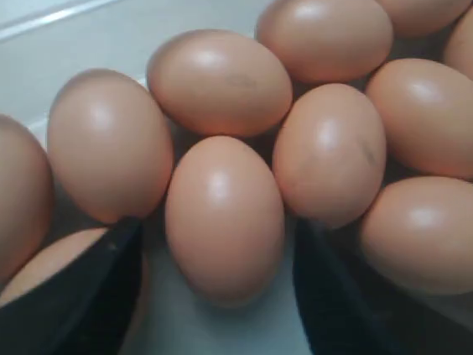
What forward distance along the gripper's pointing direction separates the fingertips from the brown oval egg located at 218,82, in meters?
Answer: 0.047m
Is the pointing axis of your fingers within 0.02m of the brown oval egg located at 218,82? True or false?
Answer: False
